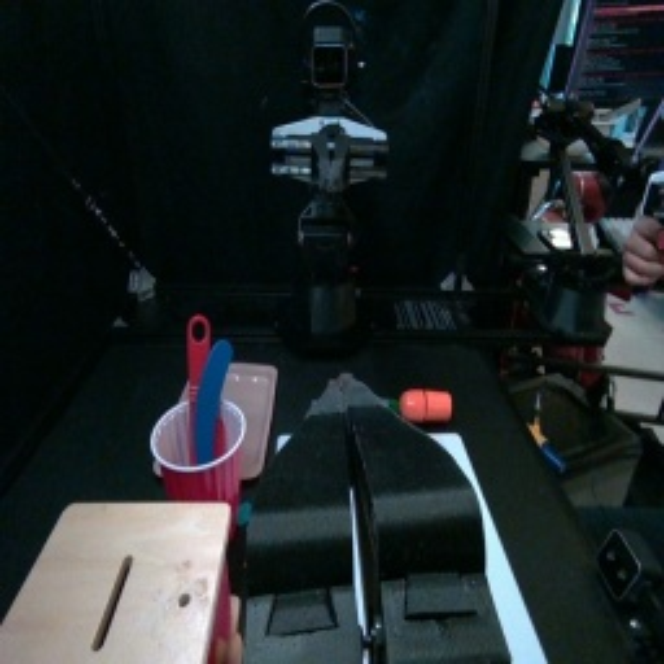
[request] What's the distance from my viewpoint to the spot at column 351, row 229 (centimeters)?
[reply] I'd say 65.2 cm.
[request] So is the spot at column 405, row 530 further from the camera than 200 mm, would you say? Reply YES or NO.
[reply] NO
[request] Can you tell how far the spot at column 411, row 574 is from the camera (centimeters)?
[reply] Depth: 7.1 cm.
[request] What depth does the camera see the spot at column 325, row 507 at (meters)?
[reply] It's 0.076 m away.
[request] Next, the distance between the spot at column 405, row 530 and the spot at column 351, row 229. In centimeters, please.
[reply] It comes to 60.1 cm.
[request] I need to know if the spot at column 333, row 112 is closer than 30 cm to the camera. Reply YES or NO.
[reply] NO
